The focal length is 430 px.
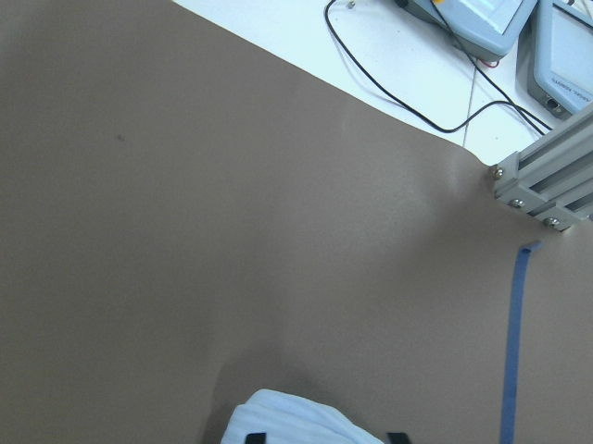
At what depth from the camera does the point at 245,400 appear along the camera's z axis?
21.0cm

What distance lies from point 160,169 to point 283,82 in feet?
0.36

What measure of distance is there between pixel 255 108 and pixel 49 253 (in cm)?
14.9

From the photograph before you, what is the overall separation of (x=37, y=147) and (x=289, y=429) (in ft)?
0.62

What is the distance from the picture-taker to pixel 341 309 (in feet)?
0.81

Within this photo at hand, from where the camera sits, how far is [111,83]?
255mm

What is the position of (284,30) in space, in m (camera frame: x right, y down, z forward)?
(-0.013, -0.214, 0.476)

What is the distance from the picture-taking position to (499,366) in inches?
10.44

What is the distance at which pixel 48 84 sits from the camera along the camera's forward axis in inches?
9.50

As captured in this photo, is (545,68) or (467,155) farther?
(545,68)

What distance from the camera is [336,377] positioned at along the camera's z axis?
0.23 meters

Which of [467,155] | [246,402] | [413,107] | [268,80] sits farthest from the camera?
[413,107]

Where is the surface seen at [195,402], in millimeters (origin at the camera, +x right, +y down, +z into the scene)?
(-48, 84, 202)

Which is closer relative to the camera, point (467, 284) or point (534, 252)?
point (467, 284)

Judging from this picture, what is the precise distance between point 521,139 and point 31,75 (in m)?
0.52

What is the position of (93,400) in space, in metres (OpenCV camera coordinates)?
(-0.090, 0.078, 0.189)

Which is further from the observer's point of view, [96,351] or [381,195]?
[381,195]

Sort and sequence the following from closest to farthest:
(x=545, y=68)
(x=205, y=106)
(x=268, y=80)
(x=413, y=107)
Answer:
(x=205, y=106), (x=268, y=80), (x=413, y=107), (x=545, y=68)

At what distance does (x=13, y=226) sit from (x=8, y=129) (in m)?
0.06

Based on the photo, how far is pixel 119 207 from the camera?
227mm

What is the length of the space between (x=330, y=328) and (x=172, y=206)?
0.11m

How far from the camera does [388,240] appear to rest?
0.902 feet

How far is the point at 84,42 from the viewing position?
0.853 ft
